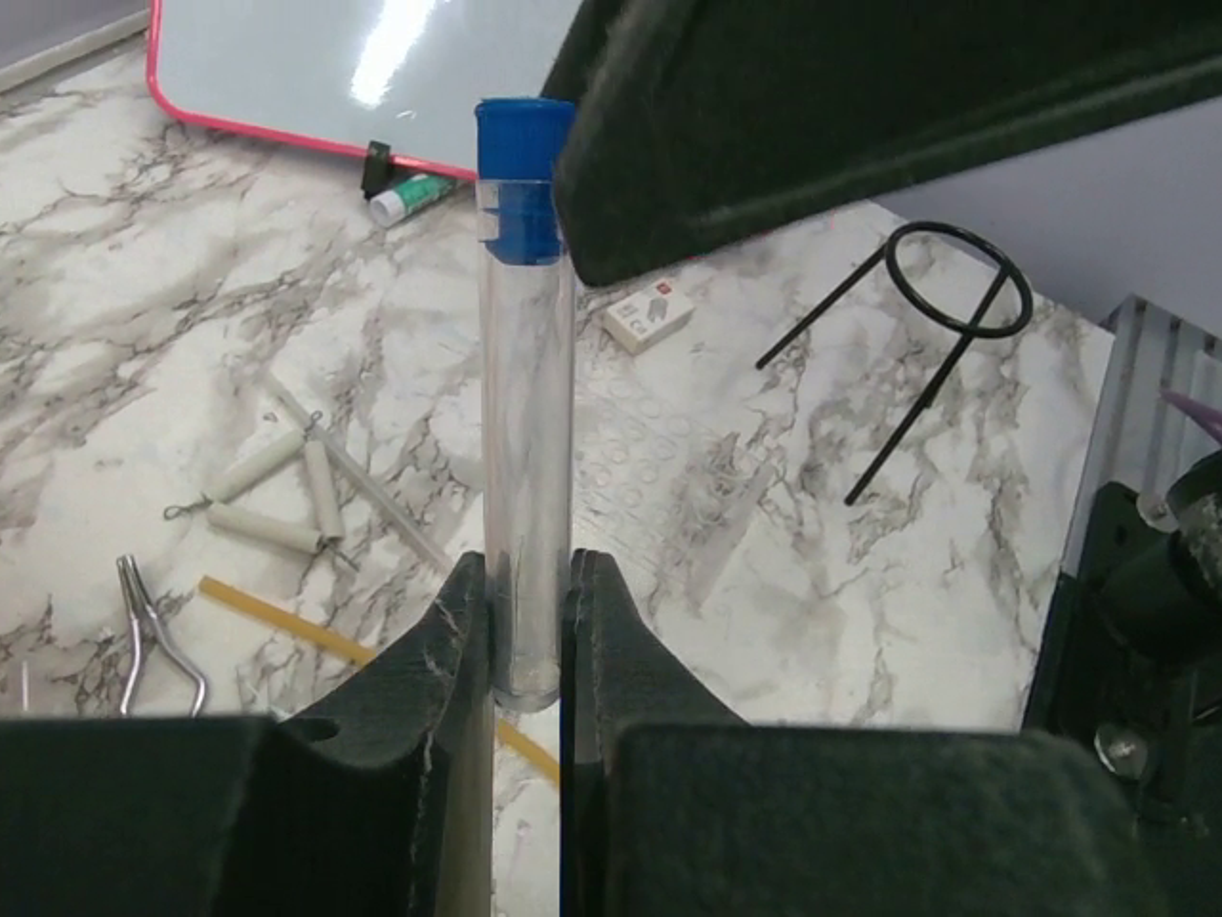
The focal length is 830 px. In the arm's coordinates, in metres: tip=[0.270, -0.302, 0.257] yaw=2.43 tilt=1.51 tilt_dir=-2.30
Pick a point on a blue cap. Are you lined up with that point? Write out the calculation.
Blue cap: at (522, 123)
Going straight down, the gripper lands at: (542, 572)
Offset right in the picture: about -0.014 m
Offset up in the picture: about 0.015 m
Picture right, in the arm's axes = (cos(yaw), sin(yaw)) = (cos(2.43), sin(2.43)) = (-0.757, 0.653)
Picture up, in the arm's axes = (-sin(yaw), cos(yaw)) = (-0.653, -0.757)
Move = offset right * picture right + offset up * picture up = -0.014 * (-0.757, 0.653) + 0.015 * (-0.653, -0.757) = (0.001, -0.020) m
Target = tip + move = (0.270, -0.302) + (0.001, -0.020) = (0.271, -0.322) m
Length of the move = sqrt(0.001^2 + (-0.020)^2) = 0.02002 m
Lined up (within 0.02 m)? 0.02002 >= 0.02, so no
